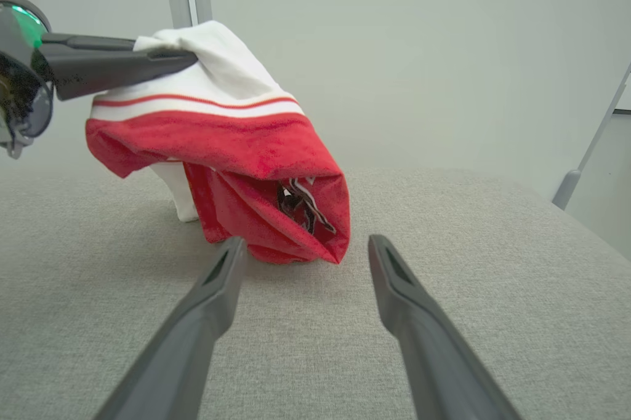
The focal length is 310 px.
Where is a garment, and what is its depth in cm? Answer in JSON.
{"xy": [212, 117], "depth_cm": 18.0}
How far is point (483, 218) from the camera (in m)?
0.353
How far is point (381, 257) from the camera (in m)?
0.097
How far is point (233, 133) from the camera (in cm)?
18.4
